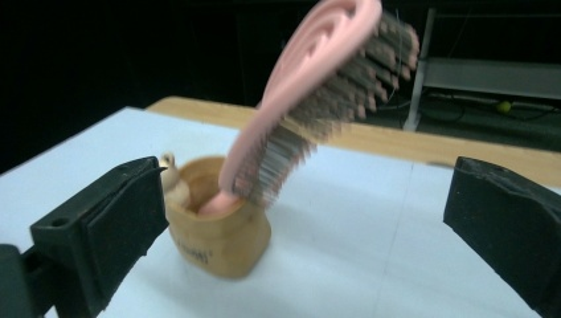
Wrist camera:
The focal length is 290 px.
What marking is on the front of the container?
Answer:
Dark lettering, too blurry to read
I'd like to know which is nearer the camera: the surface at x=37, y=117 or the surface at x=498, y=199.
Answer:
the surface at x=498, y=199
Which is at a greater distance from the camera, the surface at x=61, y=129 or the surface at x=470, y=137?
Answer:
the surface at x=470, y=137
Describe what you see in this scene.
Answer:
A small tan cup stands on a white tabletop with a pink hairbrush sticking up out of it, along with a small cream-coloured item. Black gripper fingers show at the left and right edges. The background is dark, with a wooden strip along the far edge of the white surface.
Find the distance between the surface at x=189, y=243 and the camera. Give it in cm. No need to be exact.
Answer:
about 22cm
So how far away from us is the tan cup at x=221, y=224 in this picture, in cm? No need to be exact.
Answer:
about 20cm
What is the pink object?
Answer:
A hairbrush
